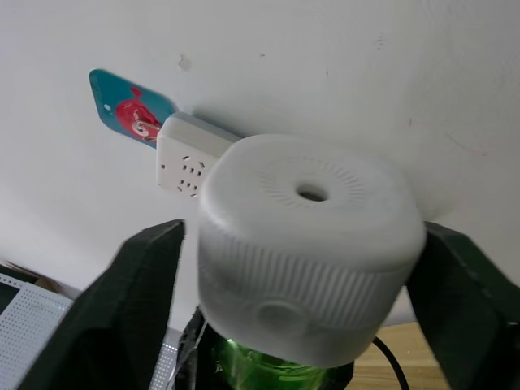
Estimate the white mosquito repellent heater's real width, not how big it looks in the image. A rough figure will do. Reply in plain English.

To grasp the white mosquito repellent heater, the gripper must open about 51mm.

